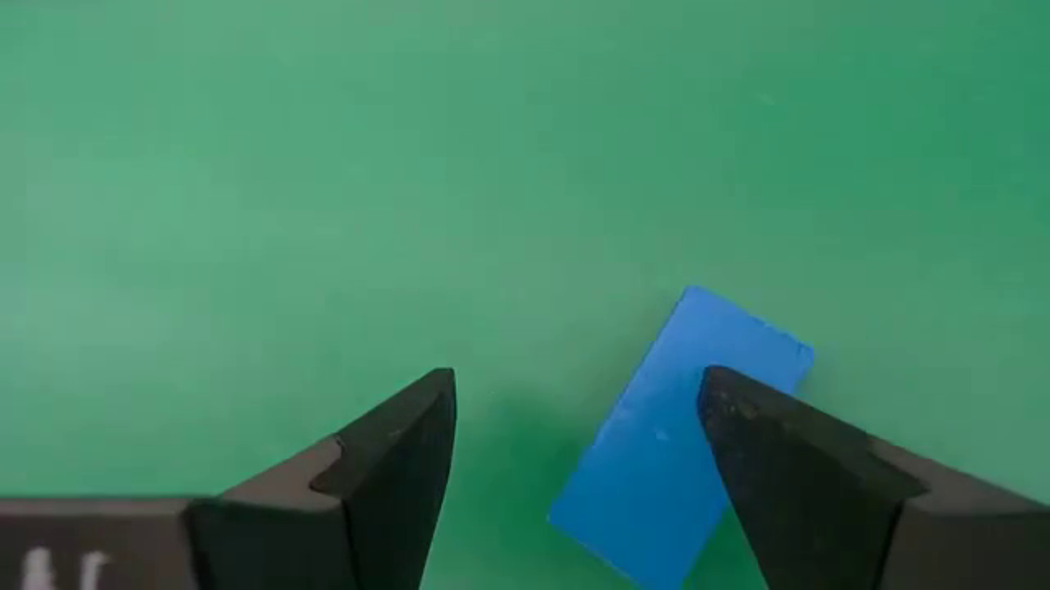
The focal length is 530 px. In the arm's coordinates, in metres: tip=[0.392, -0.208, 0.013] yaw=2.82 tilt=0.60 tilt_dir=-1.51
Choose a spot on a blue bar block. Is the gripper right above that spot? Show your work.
Blue bar block: at (681, 435)
Where the gripper would land: (589, 390)
Offset right in the image ≈ 0.020 m
Offset up in the image ≈ -0.009 m
Image right, in the arm's axes = (cos(yaw), sin(yaw)) = (cos(2.82), sin(2.82)) = (-0.949, 0.316)
Image up, in the arm's axes = (-sin(yaw), cos(yaw)) = (-0.316, -0.949)
Move = offset right · image right + offset up · image up = 0.020 · (-0.949, 0.316) + (-0.009) · (-0.316, -0.949) = (-0.016, 0.015) m
Goal = tip + move = (0.392, -0.208) + (-0.016, 0.015) = (0.376, -0.193) m
Length of the move = √((-0.016)² + 0.015²) = 0.022 m
Lined up (within 0.02 m)? 0.022 ≥ 0.02, so no
